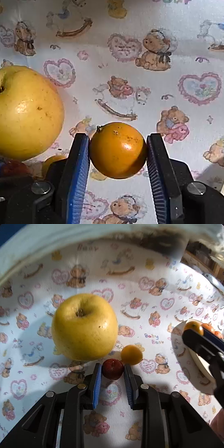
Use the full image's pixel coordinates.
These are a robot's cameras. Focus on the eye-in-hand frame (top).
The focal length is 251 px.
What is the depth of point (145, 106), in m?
0.228
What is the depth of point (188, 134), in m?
0.215
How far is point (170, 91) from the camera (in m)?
0.213
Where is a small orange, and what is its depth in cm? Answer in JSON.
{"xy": [118, 150], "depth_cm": 11.0}
